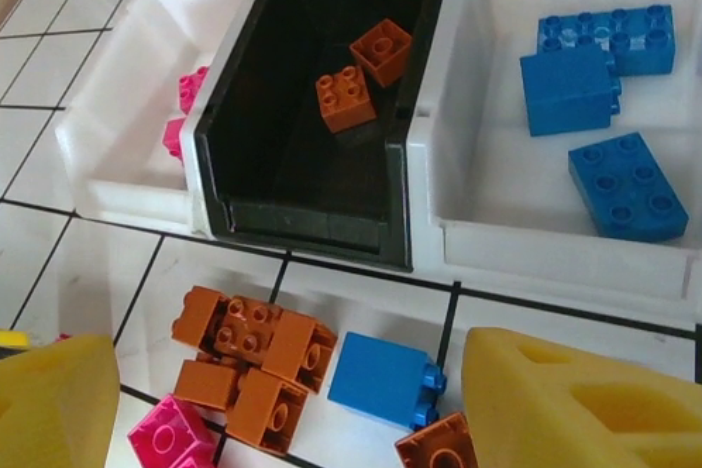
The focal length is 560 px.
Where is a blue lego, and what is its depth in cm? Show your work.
Pixel: (571, 88)
Edge pixels: (566, 50), (578, 131)
Apparent size = √((578 − 566)² + (131 − 50)²) = 82 px
True size ≈ 4.2 cm
Distance = focal length × true size ÷ apparent size = 560 × 4.2 ÷ 82 = 28.7 cm
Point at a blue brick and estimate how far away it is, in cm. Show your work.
Pixel: (630, 199)
Edge pixels: (590, 211), (663, 174)
Apparent size = √((663 − 590)² + (211 − 174)²) = 82 px
True size ≈ 3.5 cm
Distance = focal length × true size ÷ apparent size = 560 × 3.5 ÷ 82 = 23.9 cm
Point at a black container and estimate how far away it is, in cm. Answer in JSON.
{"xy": [292, 185], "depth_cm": 35.6}
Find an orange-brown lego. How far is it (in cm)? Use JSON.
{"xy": [436, 454], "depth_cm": 22.5}
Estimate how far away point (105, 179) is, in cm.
39.8
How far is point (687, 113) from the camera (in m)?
0.274
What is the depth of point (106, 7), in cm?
59.8
